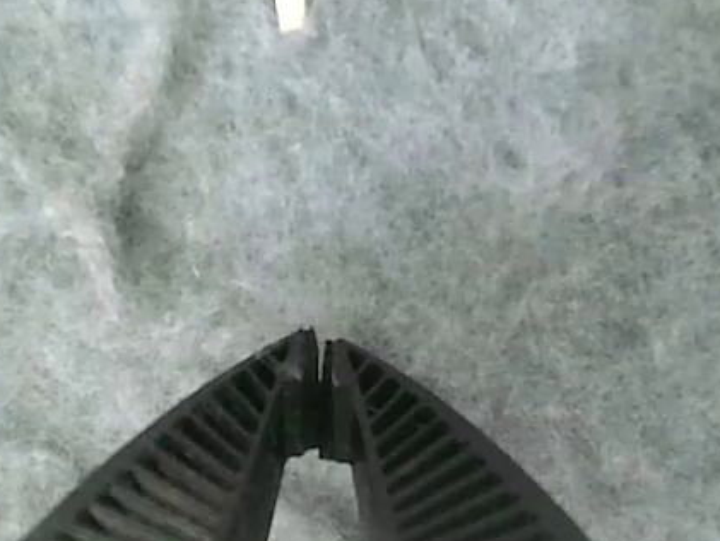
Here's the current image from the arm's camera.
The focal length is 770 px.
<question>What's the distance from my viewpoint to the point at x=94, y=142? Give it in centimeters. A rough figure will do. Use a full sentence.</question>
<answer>The depth of the point at x=94, y=142 is 13 cm.</answer>
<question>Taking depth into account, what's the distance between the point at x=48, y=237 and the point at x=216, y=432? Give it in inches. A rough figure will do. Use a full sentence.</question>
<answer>A straight line from the point at x=48, y=237 to the point at x=216, y=432 would be 2 in long.</answer>
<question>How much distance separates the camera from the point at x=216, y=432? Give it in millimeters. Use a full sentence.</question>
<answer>The estimated depth of the point at x=216, y=432 from the camera is 103 mm.</answer>
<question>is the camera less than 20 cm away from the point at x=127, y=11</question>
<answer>Yes.</answer>
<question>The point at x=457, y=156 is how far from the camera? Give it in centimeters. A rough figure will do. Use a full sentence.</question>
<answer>The z-distance from the camera to the point at x=457, y=156 is 12 cm.</answer>
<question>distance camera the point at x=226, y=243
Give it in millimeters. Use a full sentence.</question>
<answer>The depth of the point at x=226, y=243 is 127 mm.</answer>
